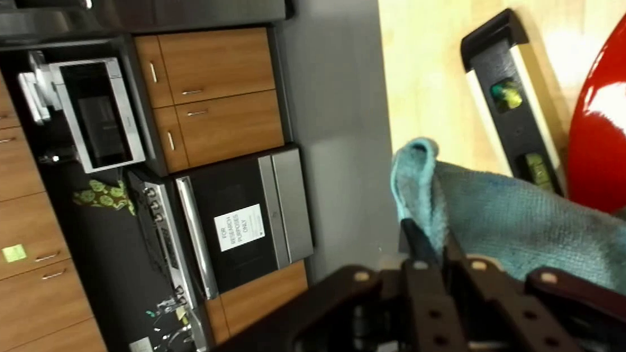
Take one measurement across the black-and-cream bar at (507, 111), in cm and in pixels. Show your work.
Physical size ≈ 4.6 cm
Edge pixels: (482, 122), (549, 96)
Size in the image = sqrt((549 - 482)^2 + (122 - 96)^2) = 72 px
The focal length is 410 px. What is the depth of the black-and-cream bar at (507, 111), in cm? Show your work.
Depth = focal length * physical size / size in the image = 410 * 4.6 / 72 = 26.2 cm
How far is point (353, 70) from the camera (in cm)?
190.0
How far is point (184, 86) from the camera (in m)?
2.116
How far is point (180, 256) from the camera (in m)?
2.220
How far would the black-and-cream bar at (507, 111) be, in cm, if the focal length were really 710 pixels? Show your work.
Depth = focal length * physical size / size in the image = 710 * 4.6 / 72 = 45.4 cm
